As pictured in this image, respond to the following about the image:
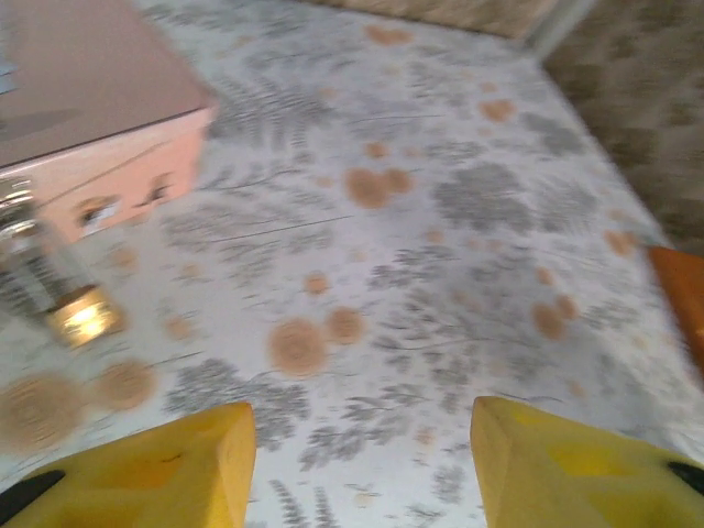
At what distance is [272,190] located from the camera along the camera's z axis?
0.352 metres

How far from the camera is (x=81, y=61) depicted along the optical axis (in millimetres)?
230

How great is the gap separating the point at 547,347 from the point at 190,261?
0.325 m

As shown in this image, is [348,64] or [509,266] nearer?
[509,266]

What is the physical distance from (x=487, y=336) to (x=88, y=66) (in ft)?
1.135

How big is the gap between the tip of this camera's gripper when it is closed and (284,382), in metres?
0.198

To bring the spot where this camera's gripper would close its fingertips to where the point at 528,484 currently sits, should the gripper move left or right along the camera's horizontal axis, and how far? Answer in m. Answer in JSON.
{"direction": "right", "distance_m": 0.024}

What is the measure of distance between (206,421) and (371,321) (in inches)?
10.00

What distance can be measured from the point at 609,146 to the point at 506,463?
0.794 metres

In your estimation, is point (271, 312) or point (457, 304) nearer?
point (271, 312)

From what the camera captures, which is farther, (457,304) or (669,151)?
(669,151)

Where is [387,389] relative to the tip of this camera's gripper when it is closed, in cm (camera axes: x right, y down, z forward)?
(2.1, 5.6, 21.6)

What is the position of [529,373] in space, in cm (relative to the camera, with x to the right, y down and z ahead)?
(15.4, 9.6, 37.8)

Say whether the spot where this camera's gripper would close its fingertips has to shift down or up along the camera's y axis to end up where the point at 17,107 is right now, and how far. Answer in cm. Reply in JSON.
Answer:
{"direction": "up", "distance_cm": 10.9}

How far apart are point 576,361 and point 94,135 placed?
429 millimetres

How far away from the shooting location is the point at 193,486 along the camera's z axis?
0.062 meters

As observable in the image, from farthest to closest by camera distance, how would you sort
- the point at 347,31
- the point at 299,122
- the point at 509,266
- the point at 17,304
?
the point at 347,31 > the point at 509,266 > the point at 299,122 > the point at 17,304

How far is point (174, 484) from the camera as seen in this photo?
61 mm

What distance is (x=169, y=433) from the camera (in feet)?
0.251

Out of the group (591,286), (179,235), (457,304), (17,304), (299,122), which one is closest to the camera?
(17,304)

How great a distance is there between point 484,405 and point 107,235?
0.890 ft

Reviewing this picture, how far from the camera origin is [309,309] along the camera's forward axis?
315 millimetres

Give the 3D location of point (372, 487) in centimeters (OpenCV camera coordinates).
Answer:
(1.1, 14.2, 27.2)

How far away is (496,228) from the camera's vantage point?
1.505 feet

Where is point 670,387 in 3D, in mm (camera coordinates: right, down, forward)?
(339, 132, 456)

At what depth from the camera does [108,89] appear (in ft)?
0.748

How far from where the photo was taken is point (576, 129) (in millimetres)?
674
